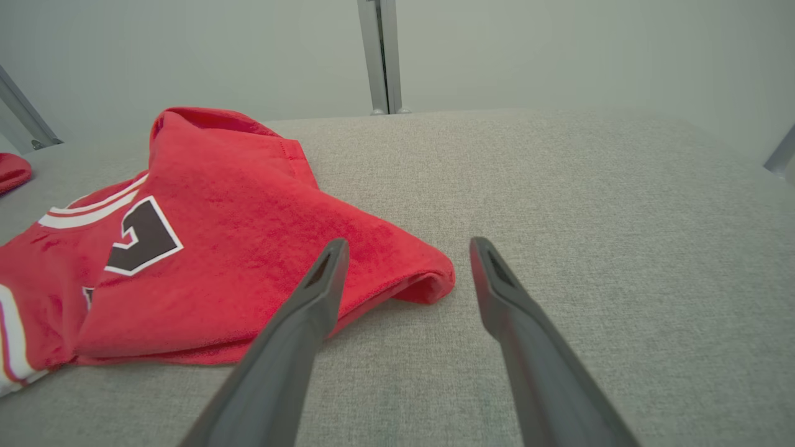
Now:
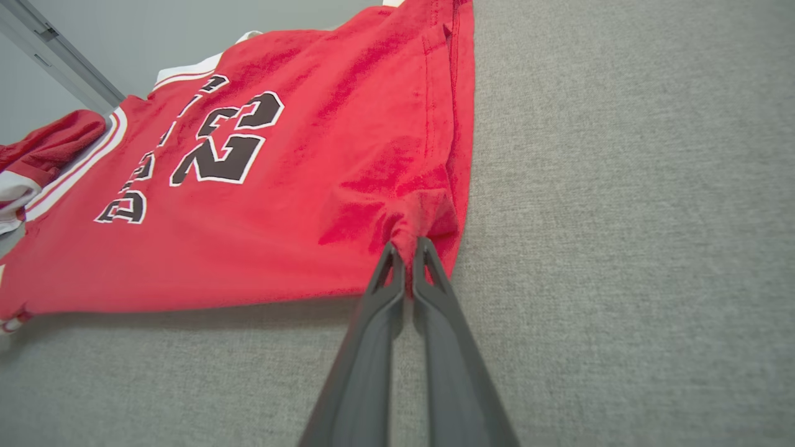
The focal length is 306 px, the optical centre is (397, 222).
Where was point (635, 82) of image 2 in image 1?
[501, 231]
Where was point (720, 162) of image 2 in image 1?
[546, 302]
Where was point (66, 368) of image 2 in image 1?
out of view
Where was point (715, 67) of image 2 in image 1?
[554, 226]
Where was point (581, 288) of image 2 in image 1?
[446, 395]
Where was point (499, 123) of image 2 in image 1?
hidden
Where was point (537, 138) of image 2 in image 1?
hidden
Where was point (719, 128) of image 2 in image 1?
[549, 275]
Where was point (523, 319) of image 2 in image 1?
[403, 420]
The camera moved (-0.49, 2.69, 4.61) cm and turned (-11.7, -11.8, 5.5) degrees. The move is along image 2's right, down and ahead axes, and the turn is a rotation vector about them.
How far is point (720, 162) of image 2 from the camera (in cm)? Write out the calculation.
Match in image 1: (546, 302)
Lens distortion: too large to triangulate
Estimated depth ≈ 12.1 cm
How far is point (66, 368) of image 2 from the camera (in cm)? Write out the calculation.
Match in image 1: out of view, so can't triangulate
Estimated depth ≈ 18.1 cm
